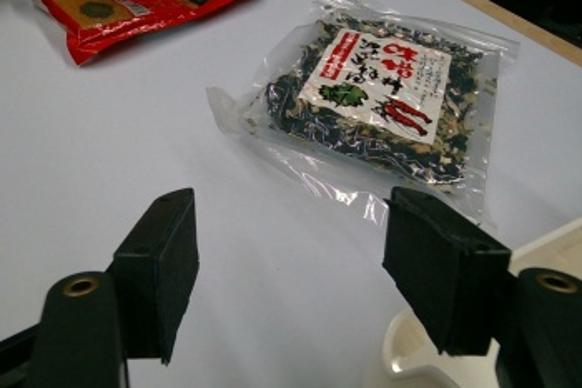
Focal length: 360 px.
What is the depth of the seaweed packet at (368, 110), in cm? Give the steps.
Physical span ~ 17.6 cm
Edges: (256, 79), (490, 144)
Span in the image = sqrt((490 - 256)**2 + (144 - 79)**2) = 243 px
Depth = focal length * physical span / span in the image = 360 * 17.6 / 243 = 26.1 cm
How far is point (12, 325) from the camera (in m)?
0.179
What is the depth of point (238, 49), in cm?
32.8
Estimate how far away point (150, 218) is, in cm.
8.2
